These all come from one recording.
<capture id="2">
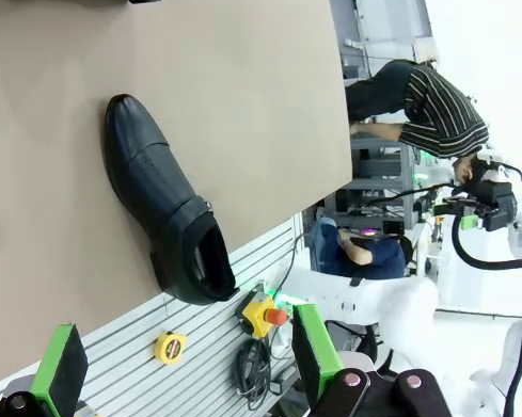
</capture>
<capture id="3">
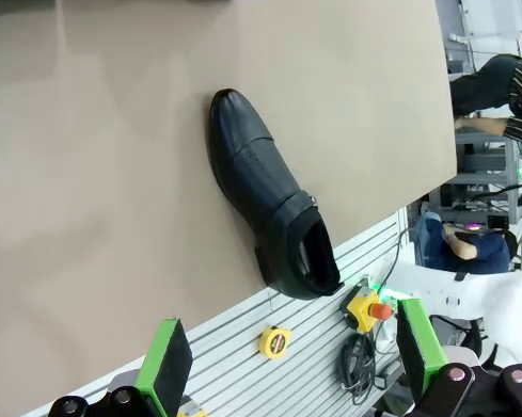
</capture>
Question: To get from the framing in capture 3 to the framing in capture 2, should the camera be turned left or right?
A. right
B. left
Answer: A. right

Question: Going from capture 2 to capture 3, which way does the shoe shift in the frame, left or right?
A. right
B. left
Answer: A. right

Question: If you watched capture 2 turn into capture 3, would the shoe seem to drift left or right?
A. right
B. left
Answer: A. right

